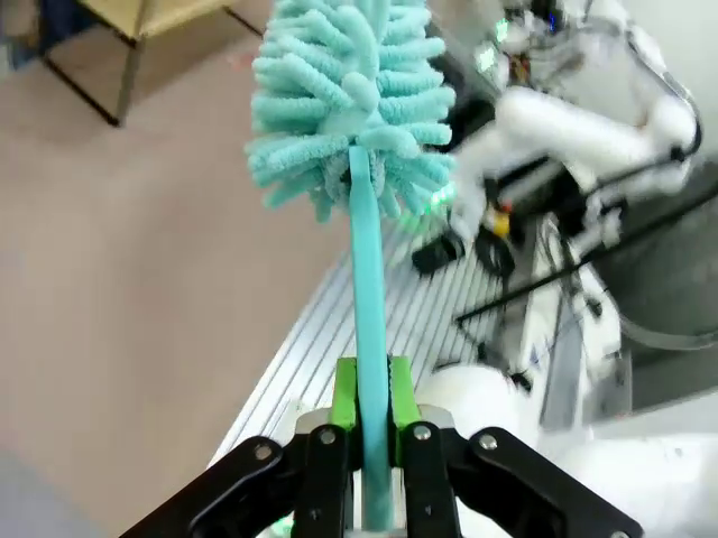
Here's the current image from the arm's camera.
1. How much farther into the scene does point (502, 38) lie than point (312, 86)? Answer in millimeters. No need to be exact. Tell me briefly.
About 1607mm.
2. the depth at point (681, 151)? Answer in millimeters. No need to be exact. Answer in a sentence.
That's 597mm.
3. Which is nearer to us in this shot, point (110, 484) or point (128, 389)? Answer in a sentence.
Point (110, 484) is in front.
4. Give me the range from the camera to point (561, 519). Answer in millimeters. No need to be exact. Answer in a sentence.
Its depth is about 69mm.
